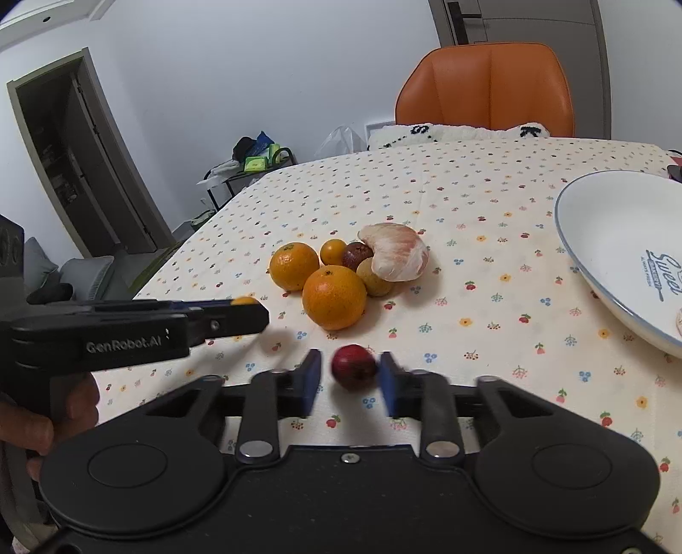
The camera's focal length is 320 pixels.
camera-to-peeled pomelo segment near [397, 251] distance (cm): 20.1
range to the dark red fruit near [354, 373] (cm): 15.0
camera range to the surface at [195, 98] (cm): 171.9
